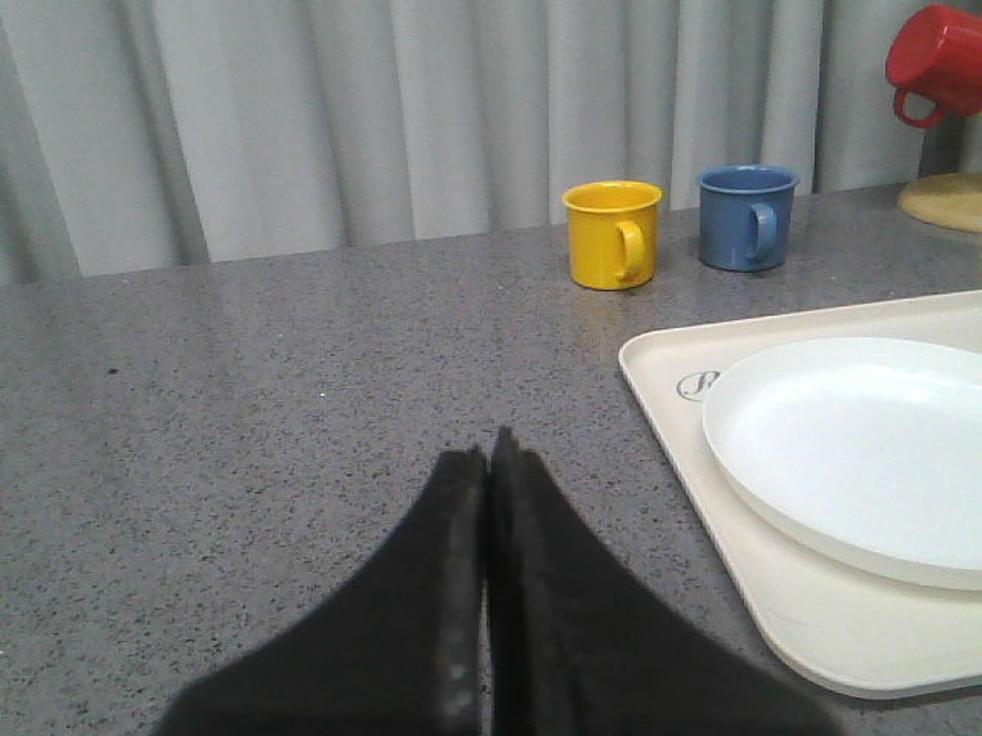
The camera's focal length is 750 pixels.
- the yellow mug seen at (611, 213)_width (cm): 6.6
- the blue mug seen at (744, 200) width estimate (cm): 6.6
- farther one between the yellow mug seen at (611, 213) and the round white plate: yellow mug
